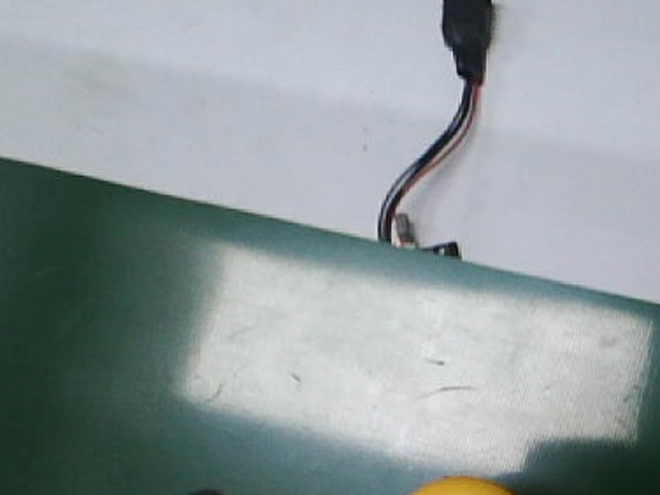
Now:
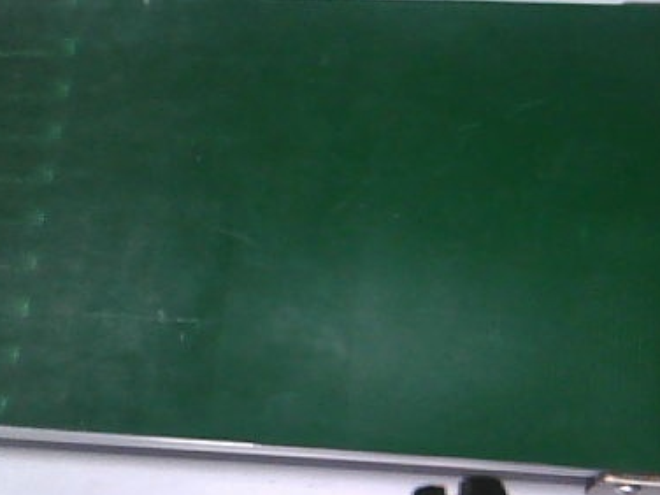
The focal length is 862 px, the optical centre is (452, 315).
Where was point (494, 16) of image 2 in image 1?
out of view
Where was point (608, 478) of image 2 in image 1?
out of view
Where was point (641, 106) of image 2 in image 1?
out of view
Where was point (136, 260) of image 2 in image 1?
out of view
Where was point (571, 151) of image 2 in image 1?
out of view
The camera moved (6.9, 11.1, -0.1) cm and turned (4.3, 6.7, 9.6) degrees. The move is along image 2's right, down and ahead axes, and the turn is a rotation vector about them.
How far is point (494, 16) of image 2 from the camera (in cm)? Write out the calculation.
Same point in image 1: out of view, so can't triangulate
Estimated depth ≈ 27.7 cm
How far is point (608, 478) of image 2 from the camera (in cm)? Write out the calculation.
Same point in image 1: out of view, so can't triangulate
Estimated depth ≈ 24.4 cm
